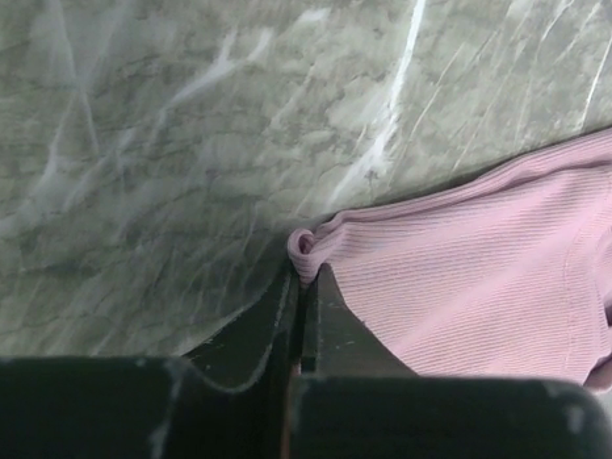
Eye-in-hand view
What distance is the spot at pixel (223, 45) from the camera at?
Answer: 110 mm
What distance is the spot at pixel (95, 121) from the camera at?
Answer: 103 mm
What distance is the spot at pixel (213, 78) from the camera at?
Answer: 112 mm
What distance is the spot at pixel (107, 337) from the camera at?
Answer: 129 mm
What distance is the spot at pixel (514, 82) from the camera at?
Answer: 171 mm
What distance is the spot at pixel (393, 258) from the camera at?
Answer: 174 mm
